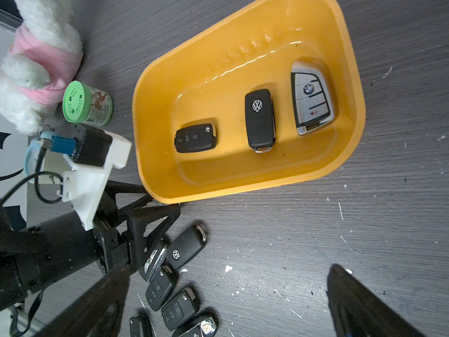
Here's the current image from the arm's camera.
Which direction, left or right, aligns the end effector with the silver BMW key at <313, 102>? right
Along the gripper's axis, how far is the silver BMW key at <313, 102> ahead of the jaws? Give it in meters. about 0.151 meters
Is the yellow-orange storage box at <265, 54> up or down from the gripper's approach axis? up
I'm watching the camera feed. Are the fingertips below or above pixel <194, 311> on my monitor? above
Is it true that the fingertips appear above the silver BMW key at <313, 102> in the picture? no
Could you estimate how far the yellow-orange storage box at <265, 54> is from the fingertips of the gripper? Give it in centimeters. about 23.0 centimeters
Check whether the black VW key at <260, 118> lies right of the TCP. yes
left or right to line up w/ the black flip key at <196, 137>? left
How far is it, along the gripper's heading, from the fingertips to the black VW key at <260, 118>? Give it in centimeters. about 16.6 centimeters
